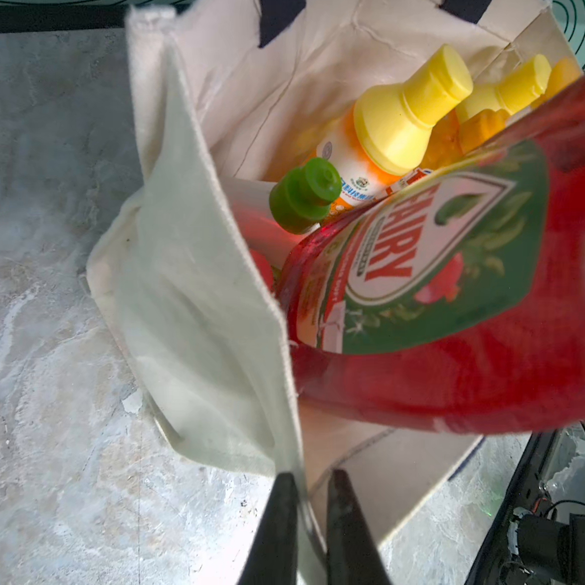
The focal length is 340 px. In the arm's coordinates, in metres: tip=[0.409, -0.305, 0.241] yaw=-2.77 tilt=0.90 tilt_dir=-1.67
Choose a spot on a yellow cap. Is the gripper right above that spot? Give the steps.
Yellow cap: pixel (399, 112)
Spot straight below the gripper: (307, 481)
Error right in the picture: about 0.080 m
Error up in the picture: about 0.179 m
Picture right, in the arm's axes = (cos(yaw), sin(yaw)) = (cos(-2.77), sin(-2.77)) = (-0.932, -0.363)
Picture up, in the arm's axes = (-sin(yaw), cos(yaw)) = (0.363, -0.932)
Move = error right * picture right + error up * picture up = 0.080 * (-0.932, -0.363) + 0.179 * (0.363, -0.932) = (-0.010, -0.196) m
Goal = tip + move = (0.409, -0.305) + (-0.010, -0.196) = (0.399, -0.501) m
Distance to move = sqrt((-0.010)^2 + (-0.196)^2) = 0.196 m
Lined up (within 0.02 m)? 0.196 >= 0.02, so no
